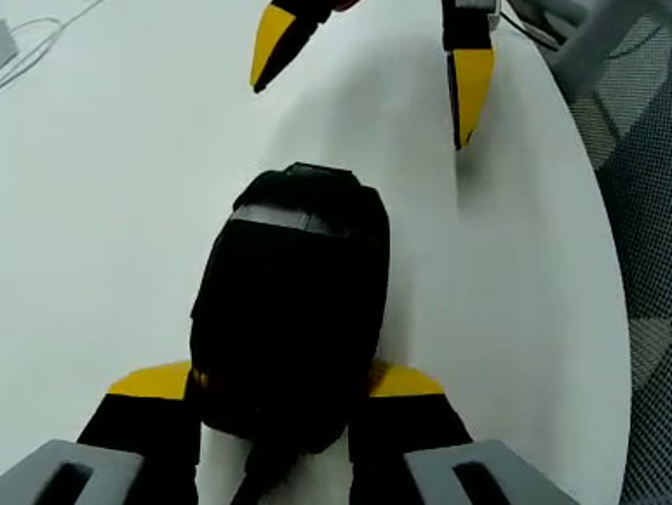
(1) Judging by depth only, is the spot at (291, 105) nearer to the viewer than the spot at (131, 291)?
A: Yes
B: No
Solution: B
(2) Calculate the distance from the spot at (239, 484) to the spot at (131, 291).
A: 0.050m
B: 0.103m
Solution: B
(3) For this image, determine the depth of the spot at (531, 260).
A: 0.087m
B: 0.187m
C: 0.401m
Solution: B
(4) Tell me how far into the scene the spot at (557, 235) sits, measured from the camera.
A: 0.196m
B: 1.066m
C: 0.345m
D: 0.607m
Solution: A
